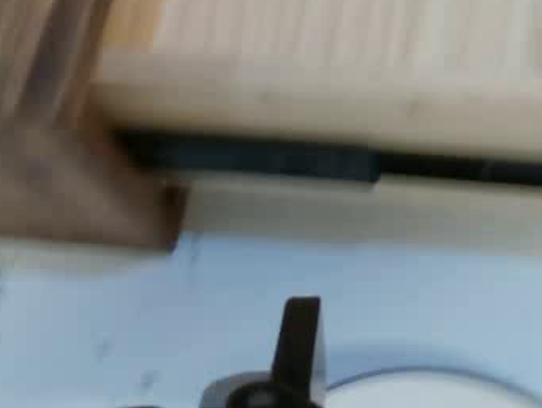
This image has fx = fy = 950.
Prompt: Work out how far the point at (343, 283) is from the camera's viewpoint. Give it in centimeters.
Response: Maybe 42.8 centimeters.

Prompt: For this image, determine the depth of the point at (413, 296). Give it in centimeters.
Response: The depth is 41.9 centimeters.

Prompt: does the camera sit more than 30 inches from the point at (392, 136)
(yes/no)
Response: no

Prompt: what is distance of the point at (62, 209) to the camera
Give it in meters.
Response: Approximately 0.418 meters.

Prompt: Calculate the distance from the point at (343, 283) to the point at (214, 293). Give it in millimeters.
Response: Looks like 59 millimeters.

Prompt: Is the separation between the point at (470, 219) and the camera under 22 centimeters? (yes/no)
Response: no

